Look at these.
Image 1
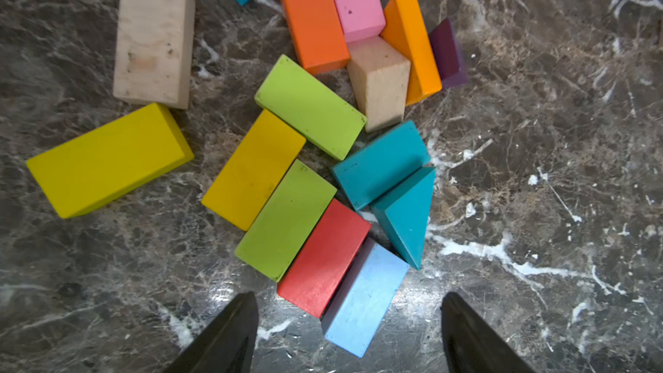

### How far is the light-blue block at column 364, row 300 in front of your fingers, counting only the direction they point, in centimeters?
3.7cm

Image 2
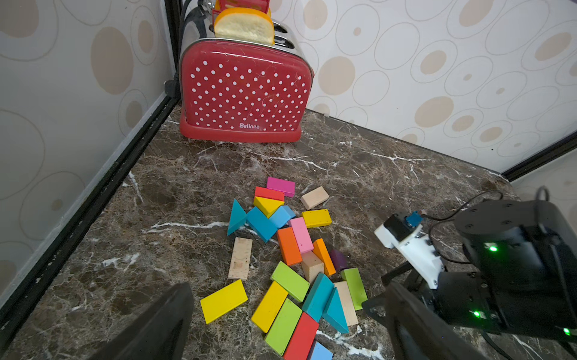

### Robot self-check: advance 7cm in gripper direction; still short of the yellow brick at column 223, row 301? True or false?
true

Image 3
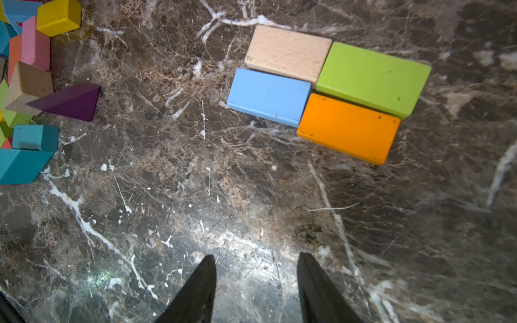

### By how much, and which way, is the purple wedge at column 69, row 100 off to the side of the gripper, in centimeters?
left 19.9cm

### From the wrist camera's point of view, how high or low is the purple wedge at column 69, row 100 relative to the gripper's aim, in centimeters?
up 5.5cm

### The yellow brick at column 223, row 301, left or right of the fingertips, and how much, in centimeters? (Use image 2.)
left 8.9cm

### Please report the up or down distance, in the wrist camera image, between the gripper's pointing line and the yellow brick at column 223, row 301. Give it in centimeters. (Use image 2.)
down 18.7cm

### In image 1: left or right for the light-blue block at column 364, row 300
right

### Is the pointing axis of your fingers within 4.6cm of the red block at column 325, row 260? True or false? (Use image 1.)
true

